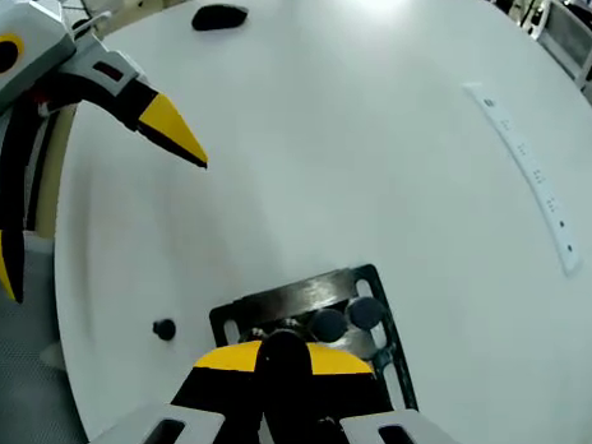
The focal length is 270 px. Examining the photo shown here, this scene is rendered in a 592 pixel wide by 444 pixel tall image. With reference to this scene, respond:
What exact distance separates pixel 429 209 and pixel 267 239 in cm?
15.2

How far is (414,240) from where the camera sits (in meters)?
0.222

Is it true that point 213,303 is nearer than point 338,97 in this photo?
Yes

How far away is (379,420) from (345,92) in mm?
308

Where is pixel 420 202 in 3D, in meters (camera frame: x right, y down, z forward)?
(0.117, -0.018, 0.236)

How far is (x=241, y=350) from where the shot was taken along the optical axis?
97 mm

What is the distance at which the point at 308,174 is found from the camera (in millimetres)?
245

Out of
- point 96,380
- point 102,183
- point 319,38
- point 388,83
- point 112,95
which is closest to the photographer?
point 112,95

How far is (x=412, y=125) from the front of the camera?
0.269 m

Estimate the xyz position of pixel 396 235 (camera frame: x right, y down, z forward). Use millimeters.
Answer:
(87, 12, 224)

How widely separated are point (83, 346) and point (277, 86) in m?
0.353

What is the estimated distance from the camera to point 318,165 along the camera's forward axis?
249 millimetres

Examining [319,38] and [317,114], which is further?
[319,38]

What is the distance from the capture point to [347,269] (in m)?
0.172

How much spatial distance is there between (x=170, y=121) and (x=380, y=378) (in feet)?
0.740

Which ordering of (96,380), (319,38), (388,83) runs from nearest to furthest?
1. (96,380)
2. (388,83)
3. (319,38)

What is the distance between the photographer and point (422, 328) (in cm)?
19.5

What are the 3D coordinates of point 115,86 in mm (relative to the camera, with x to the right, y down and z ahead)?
(-101, -77, 114)

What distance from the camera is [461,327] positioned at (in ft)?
0.635

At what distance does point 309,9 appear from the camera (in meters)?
0.370

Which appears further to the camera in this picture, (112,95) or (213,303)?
(213,303)

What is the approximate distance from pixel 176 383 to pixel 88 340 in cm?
10.2

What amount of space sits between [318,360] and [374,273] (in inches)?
5.02
